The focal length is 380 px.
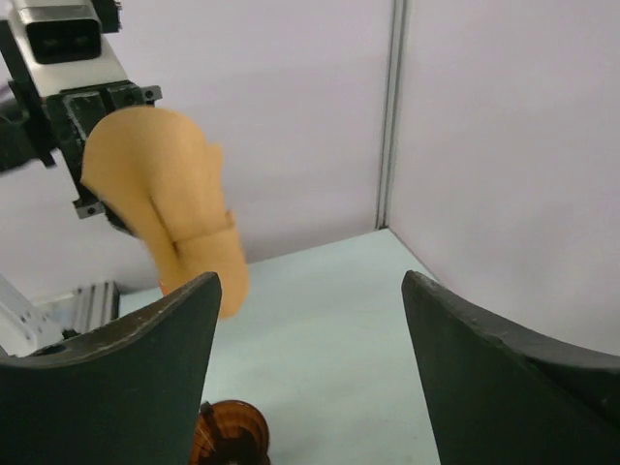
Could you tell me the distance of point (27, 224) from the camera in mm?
783

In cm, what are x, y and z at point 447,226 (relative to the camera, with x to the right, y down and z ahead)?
(28.6, -1.8, 81.6)

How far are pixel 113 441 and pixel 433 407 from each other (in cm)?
8.6

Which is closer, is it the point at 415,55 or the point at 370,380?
the point at 370,380

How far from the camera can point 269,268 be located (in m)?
0.94

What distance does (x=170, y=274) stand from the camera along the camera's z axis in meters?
0.20

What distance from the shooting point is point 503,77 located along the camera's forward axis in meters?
0.59

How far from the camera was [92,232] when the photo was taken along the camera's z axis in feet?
2.76

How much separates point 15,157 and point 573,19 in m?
0.65

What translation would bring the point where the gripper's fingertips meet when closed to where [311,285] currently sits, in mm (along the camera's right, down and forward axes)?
(-5, 102, 739)

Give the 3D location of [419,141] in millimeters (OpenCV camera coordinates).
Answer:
(236, -207, 843)

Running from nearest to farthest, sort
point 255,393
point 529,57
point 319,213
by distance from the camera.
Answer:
1. point 529,57
2. point 255,393
3. point 319,213

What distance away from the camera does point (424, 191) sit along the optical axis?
2.848 ft

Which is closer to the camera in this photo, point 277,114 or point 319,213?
point 277,114

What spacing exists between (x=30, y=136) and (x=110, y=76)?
120 millimetres

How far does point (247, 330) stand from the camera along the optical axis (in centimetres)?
78.5

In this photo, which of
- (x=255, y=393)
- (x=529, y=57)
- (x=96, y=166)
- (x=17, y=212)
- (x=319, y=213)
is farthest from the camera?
(x=319, y=213)

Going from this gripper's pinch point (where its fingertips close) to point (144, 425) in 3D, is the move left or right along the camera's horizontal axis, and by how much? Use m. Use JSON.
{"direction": "left", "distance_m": 0.036}

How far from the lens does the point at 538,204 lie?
58.4 centimetres

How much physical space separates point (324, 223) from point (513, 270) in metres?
0.51

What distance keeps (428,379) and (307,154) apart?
0.83m

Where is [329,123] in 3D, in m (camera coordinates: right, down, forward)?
(0.037, -0.259, 0.886)

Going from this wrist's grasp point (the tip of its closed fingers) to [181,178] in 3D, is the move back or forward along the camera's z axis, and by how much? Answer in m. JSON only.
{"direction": "forward", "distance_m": 0.058}

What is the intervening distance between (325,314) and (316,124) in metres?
0.43

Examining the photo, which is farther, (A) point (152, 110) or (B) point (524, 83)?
(B) point (524, 83)

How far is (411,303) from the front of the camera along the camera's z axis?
0.14 m

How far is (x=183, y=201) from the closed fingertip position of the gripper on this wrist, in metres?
0.10
